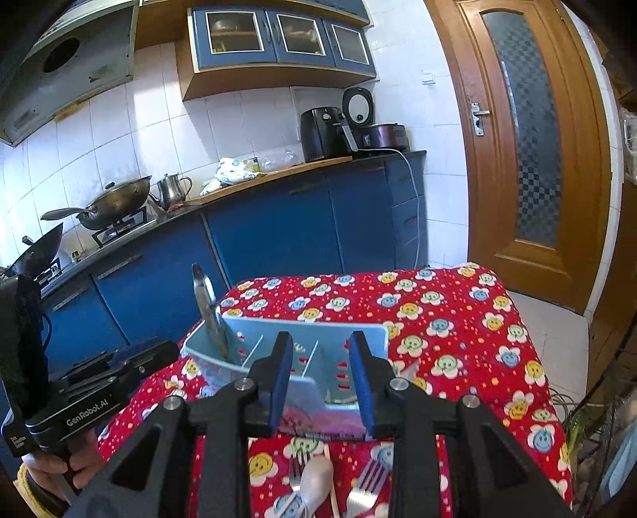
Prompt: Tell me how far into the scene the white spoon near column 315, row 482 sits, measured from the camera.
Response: 157 mm

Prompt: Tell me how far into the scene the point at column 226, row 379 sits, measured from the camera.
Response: 199 mm

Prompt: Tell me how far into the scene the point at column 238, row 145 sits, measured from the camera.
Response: 1070 mm

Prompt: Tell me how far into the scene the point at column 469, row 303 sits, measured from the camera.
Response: 334 mm

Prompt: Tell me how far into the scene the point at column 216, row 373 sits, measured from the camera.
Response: 201 mm

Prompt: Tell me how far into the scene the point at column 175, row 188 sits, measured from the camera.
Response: 863 mm

